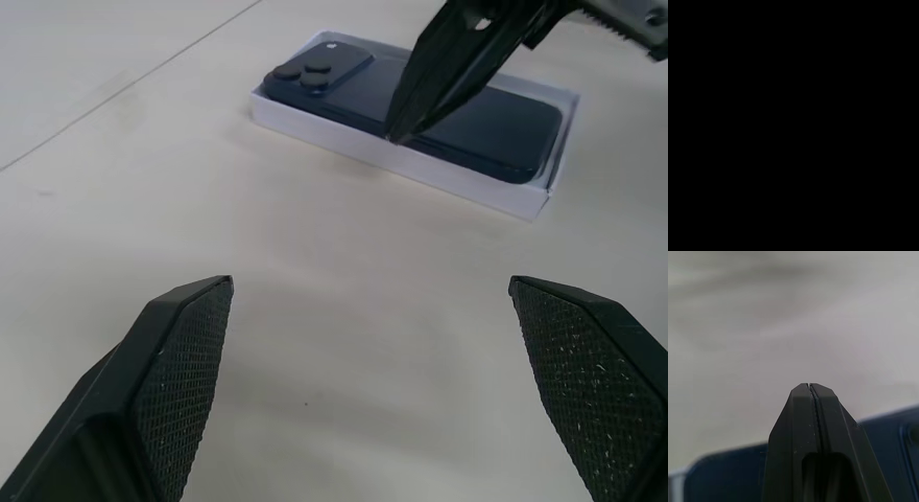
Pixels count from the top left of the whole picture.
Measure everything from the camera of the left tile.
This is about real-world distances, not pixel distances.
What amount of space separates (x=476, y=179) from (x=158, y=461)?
0.596 feet

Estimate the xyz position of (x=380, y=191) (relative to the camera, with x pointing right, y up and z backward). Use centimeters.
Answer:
(2.4, 3.1, -21.2)

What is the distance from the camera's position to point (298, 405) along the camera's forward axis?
0.401 feet

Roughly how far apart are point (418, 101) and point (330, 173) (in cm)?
6.8

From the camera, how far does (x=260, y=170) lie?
221mm

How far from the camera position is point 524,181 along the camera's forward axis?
19.1cm

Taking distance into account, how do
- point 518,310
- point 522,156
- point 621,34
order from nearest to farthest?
point 518,310 → point 621,34 → point 522,156

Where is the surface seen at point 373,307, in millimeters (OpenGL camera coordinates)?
(15, -22, -163)

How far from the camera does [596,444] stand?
0.226ft

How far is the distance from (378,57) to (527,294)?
0.700ft

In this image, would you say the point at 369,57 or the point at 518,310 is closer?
the point at 518,310

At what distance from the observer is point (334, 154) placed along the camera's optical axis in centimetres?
23.0

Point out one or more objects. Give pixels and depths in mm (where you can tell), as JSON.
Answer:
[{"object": "phone", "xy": [482, 130]}, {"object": "white box", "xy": [417, 167], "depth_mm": 212}]

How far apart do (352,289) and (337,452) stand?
0.222ft

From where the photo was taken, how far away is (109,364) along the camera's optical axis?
6.3 cm

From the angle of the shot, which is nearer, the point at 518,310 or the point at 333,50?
the point at 518,310

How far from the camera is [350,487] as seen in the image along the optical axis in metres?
0.112

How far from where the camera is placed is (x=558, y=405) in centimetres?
8.1
